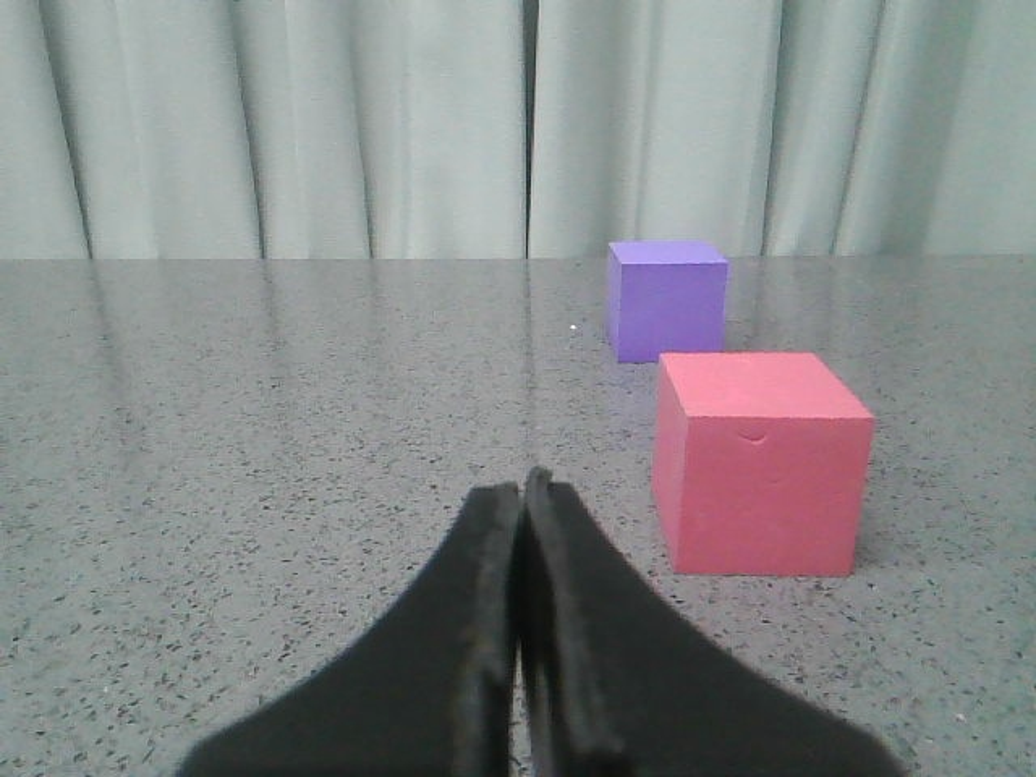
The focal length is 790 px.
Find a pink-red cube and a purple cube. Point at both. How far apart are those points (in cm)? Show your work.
Pink-red cube: at (764, 436), depth ≈ 25.2 cm
Purple cube: at (667, 284), depth ≈ 44.9 cm
Gap in the image plane ≈ 6.6 cm
Depth gap = 44.9 - 25.2 = 19.7 cm
Distance = sqrt(gap in the image plane^2 + depth gap^2) = sqrt(6.6^2 + 19.7^2) = 20.8 cm
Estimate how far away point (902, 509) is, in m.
0.310
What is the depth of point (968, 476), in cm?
33.5
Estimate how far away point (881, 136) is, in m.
0.681
